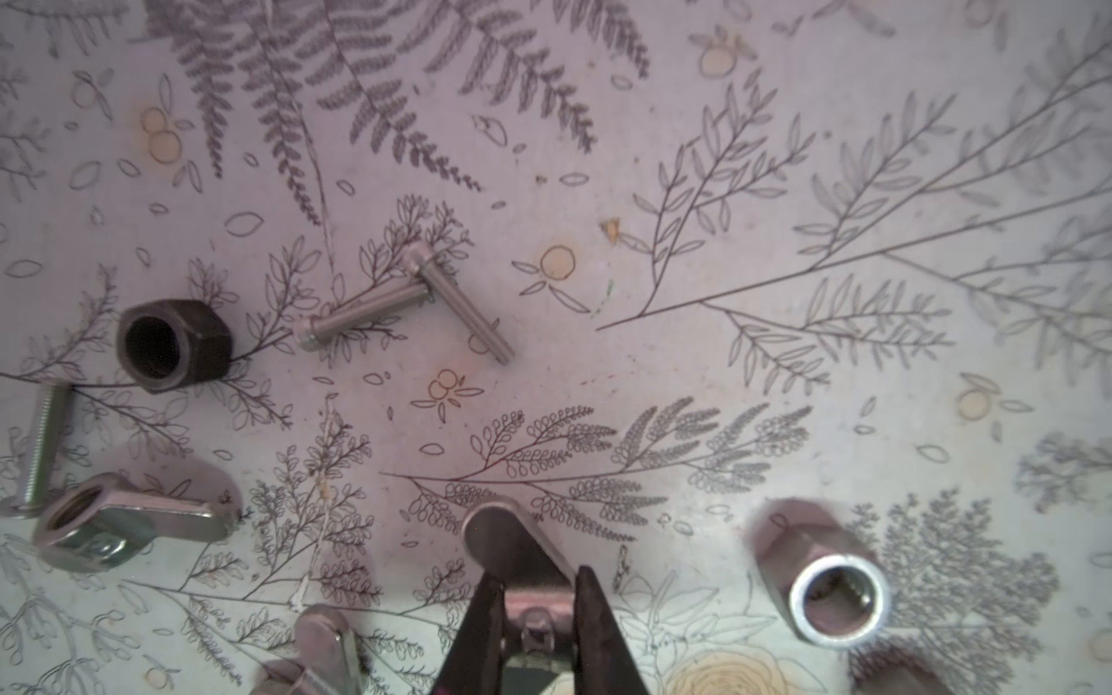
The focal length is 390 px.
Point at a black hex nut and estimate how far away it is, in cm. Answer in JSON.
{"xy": [171, 336], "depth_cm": 10.1}
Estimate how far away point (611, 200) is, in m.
0.095
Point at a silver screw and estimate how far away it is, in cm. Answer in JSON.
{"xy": [419, 256], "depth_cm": 9.3}
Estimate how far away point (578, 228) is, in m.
0.097
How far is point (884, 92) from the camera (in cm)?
8.8
